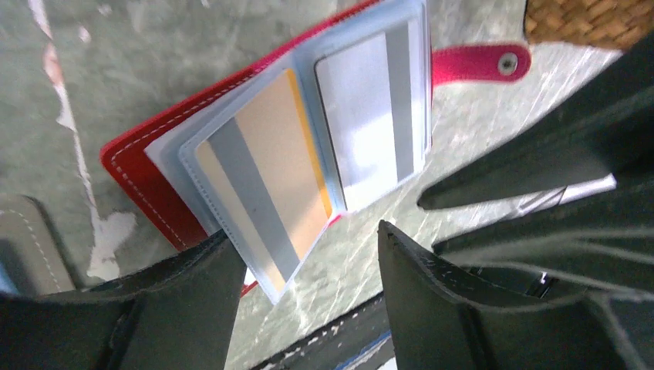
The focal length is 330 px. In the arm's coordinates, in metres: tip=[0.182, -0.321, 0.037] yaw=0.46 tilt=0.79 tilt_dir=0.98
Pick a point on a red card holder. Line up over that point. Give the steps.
Red card holder: at (123, 158)
Going straight down, the gripper lands at: (300, 217)
Gap right in the picture ≈ -0.060 m
Gap up in the picture ≈ 0.042 m
Picture right, in the arm's axes = (cos(yaw), sin(yaw)) = (cos(0.46), sin(0.46)) = (0.896, 0.444)
Picture up, in the arm's axes = (-sin(yaw), cos(yaw)) = (-0.444, 0.896)
Move = gap right × picture right + gap up × picture up = -0.060 × (0.896, 0.444) + 0.042 × (-0.444, 0.896) = (-0.072, 0.011) m
Goal = tip + move = (0.182, -0.321) + (-0.072, 0.011) = (0.110, -0.310) m
Length of the move = √((-0.072)² + 0.011²) = 0.073 m
Already lined up (within 0.02 m)? 0.073 ≥ 0.02, so no
